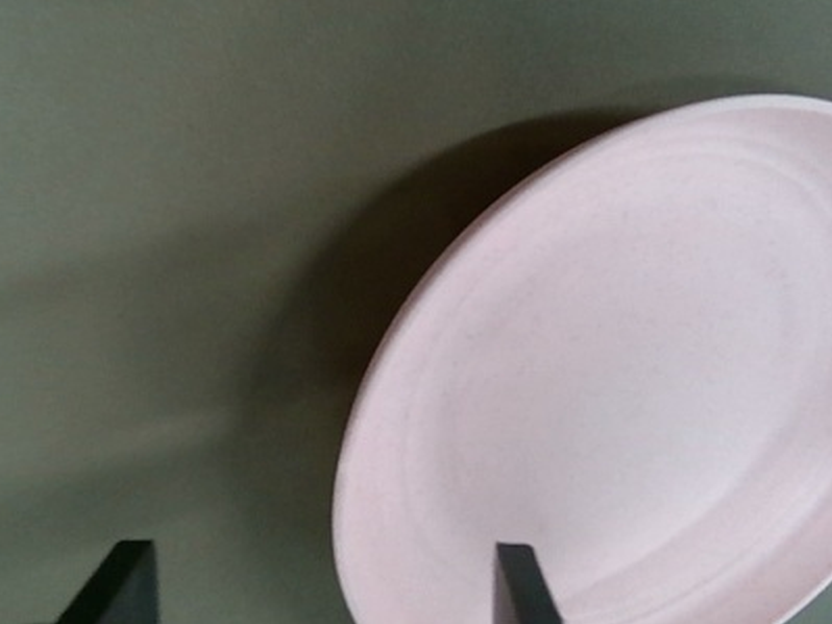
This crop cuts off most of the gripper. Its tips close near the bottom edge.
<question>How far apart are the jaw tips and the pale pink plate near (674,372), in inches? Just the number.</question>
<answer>5.3</answer>
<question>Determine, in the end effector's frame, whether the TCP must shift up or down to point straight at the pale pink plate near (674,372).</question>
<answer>up</answer>
